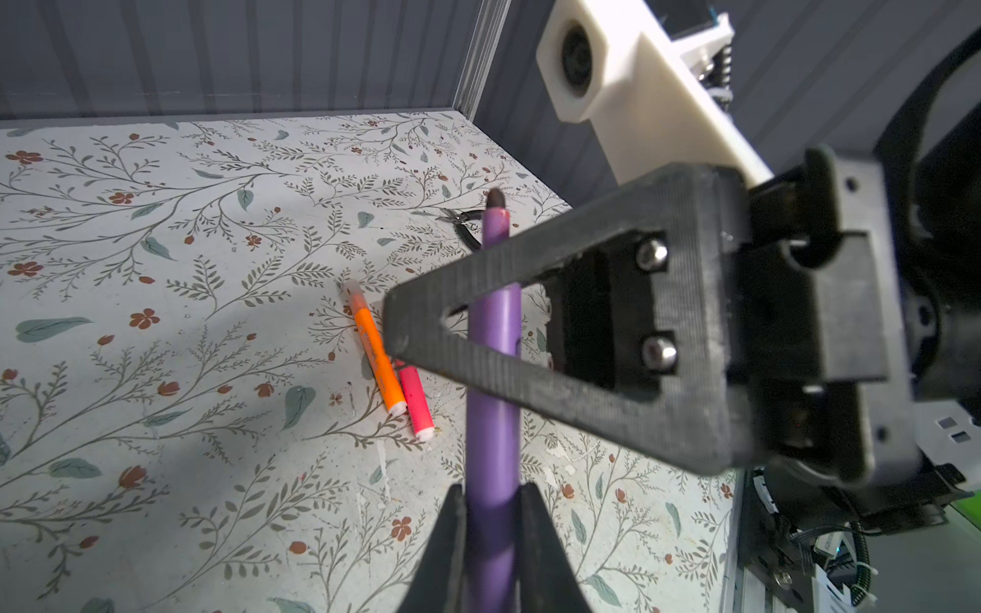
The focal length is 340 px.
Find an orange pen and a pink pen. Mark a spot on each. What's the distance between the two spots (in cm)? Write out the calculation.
Orange pen: at (393, 397), depth ~ 27.8 cm
Pink pen: at (424, 428), depth ~ 27.0 cm
Offset in the image plane ~ 3.4 cm
Depth offset = 27.8 - 27.0 = 0.8 cm
Total distance = sqrt(offset in the image plane**2 + depth offset**2) = sqrt(3.4**2 + 0.8**2) = 3.5 cm
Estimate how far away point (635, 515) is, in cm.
31.2
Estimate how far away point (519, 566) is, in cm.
6.5
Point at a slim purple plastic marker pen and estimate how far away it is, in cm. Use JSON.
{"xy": [495, 311], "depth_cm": 8.6}
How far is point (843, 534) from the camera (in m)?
0.387
